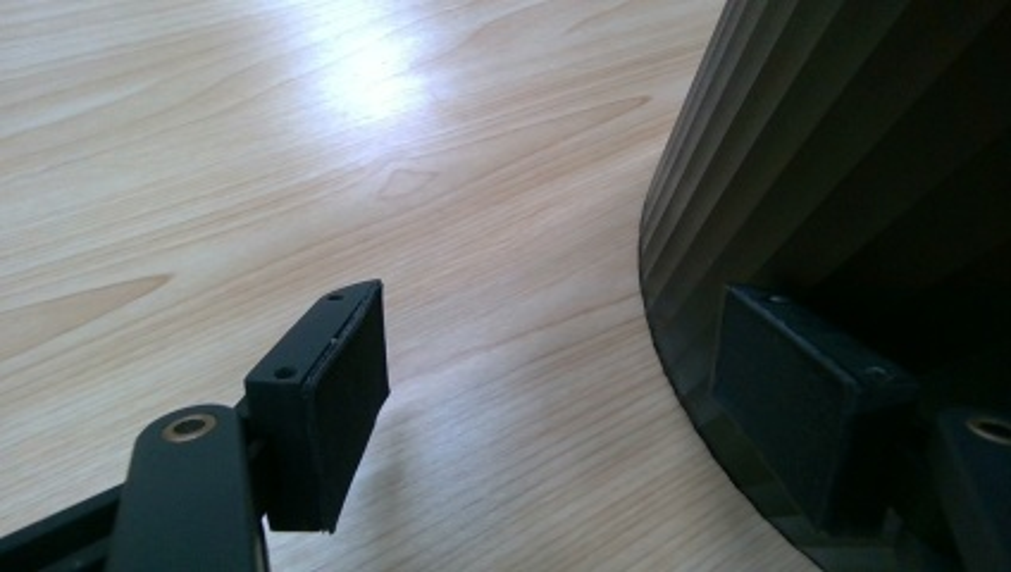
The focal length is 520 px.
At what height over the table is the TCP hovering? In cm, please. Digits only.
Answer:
3.2
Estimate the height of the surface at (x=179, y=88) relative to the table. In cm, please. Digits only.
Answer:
0.0
